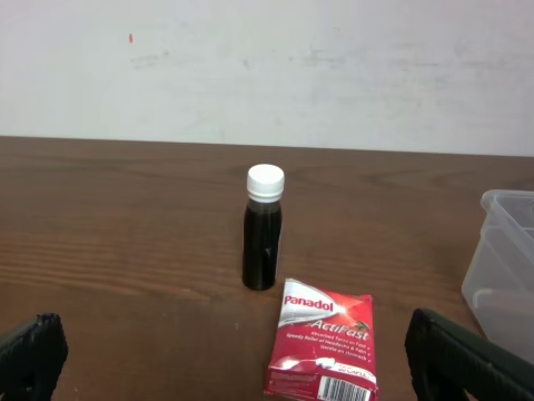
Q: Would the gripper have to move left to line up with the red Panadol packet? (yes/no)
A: No.
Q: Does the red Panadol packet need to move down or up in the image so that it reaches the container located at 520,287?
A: up
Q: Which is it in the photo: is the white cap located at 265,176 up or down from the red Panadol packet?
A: up
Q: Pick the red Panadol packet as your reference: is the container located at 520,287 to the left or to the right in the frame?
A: right
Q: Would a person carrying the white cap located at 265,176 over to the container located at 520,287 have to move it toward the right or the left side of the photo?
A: right
